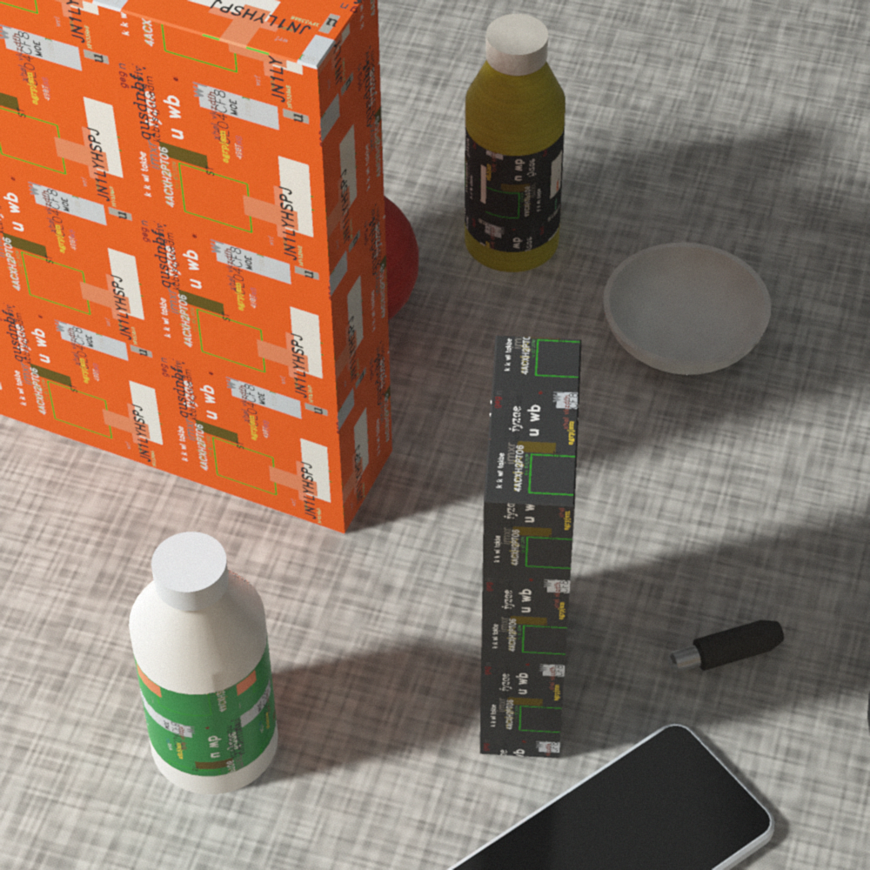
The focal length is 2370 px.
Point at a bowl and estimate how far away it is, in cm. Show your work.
Position in the image: (686, 307)
Edges: (604, 308), (770, 308)
Span in pixels = 770 − 604 = 166 px
Actual span ≈ 8.3 cm
Distance from the camera = focal length × actual span ÷ span in pixels = 2370 × 8.3 ÷ 166 = 118.5 cm
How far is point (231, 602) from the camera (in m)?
0.964
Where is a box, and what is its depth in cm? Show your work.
Position in the image: (528, 543)
Edges: (483, 544), (572, 549)
Span in pixels = √((572 − 483)² + (549 − 544)²) = 89 px
Actual span ≈ 3.5 cm
Distance from the camera = focal length × actual span ÷ span in pixels = 2370 × 3.5 ÷ 89 = 93.2 cm
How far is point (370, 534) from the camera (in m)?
1.126
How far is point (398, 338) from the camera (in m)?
1.205
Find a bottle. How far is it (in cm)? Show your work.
Position in the image: (514, 150)
Edges: (465, 143), (563, 143)
Span in pixels = 563 − 465 = 98 px
Actual span ≈ 4.9 cm
Distance from the camera = focal length × actual span ÷ span in pixels = 2370 × 4.9 ÷ 98 = 118.5 cm
